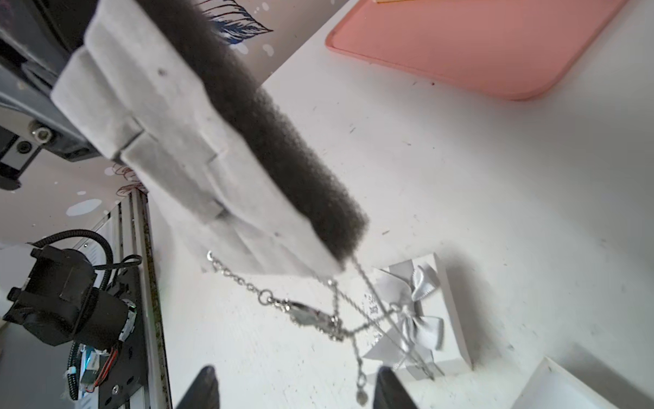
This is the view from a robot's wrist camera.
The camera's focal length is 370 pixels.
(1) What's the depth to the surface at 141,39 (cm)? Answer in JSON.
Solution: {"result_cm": 6.4}
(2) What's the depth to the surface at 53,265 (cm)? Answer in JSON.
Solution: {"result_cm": 40.7}
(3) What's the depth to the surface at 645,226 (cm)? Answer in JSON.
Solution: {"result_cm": 27.6}
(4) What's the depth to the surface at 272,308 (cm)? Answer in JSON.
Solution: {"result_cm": 39.7}
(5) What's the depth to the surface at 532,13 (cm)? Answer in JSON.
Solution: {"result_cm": 42.2}
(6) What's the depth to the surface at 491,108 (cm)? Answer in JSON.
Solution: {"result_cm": 38.8}
